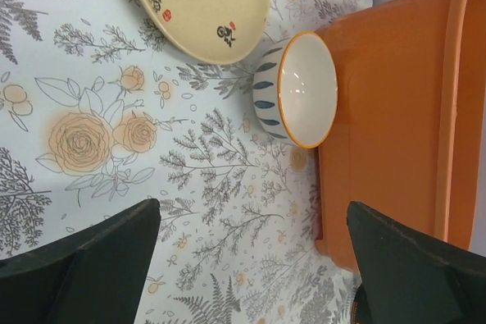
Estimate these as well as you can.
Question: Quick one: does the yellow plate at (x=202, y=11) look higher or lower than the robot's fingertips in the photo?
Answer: higher

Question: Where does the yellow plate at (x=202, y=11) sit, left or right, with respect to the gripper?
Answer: left

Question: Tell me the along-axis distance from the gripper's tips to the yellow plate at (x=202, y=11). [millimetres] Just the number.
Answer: 187

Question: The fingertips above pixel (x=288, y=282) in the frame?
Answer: yes

